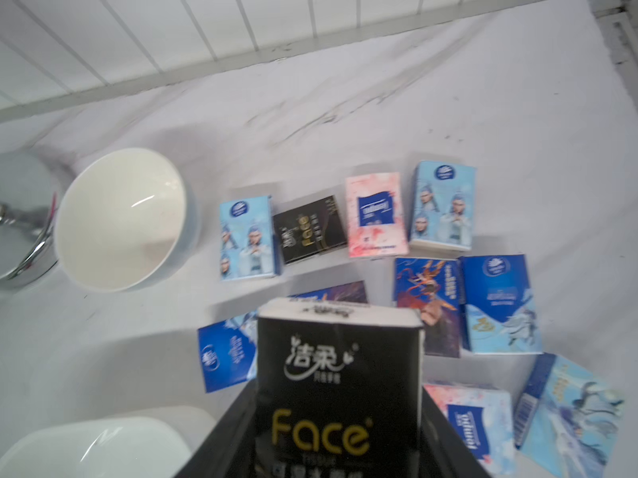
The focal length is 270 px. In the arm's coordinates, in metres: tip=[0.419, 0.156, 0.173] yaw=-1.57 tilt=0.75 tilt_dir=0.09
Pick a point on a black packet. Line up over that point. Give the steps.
Black packet: pixel (335, 365)
Spot straight below the gripper: (336, 391)
Offset right in the picture: about 0.003 m
Offset up in the picture: about 0.012 m
Picture right, in the arm's axes = (cos(yaw), sin(yaw)) = (cos(-1.57), sin(-1.57)) = (0.001, -1.000)
Picture up, in the arm's axes = (-sin(yaw), cos(yaw)) = (1.000, 0.001)
Move = offset right * picture right + offset up * picture up = 0.003 * (0.001, -1.000) + 0.012 * (1.000, 0.001) = (0.012, -0.003) m
Goal = tip + move = (0.419, 0.156) + (0.012, -0.003) = (0.431, 0.153) m
Distance to move = sqrt(0.012^2 + (-0.003)^2) = 0.012 m
Lined up to begin with (within 0.02 m)? 0.012 < 0.02, so yes
